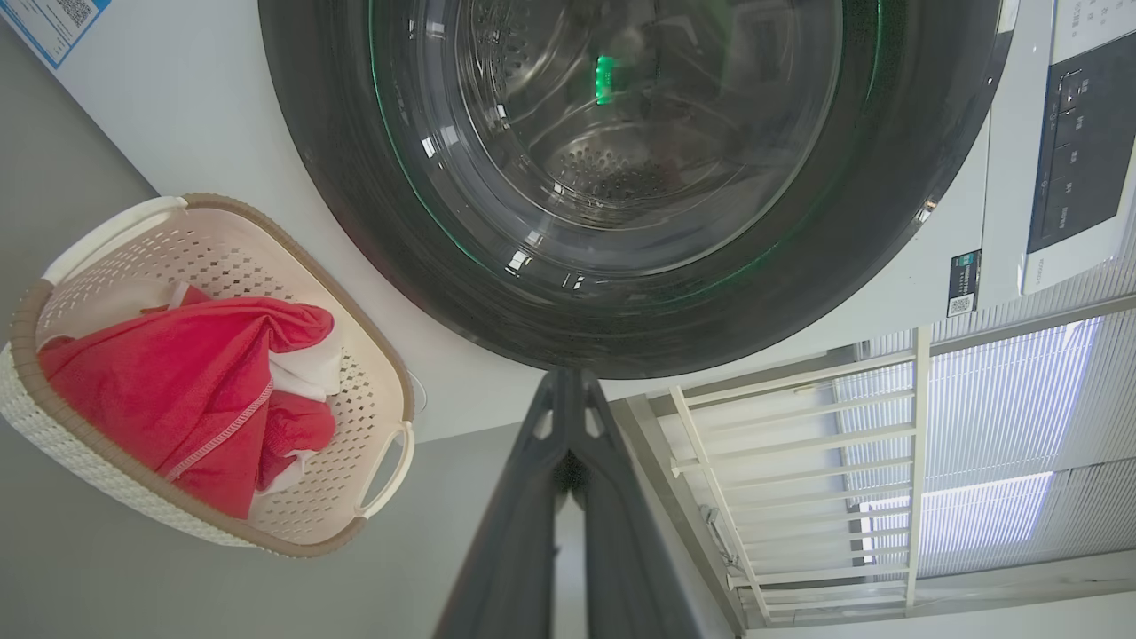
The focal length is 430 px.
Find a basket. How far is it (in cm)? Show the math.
Pixel: (199, 240)
Edge pixels: (114, 497), (323, 270)
Span in the image = √((323 - 114)² + (497 - 270)²) = 309 px
Physical span ≈ 24.8 cm
Depth = focal length · physical span / span in the image = 430 · 24.8 / 309 = 34.5 cm
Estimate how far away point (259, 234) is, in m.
0.398
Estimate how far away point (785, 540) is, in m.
2.177
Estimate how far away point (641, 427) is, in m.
1.712
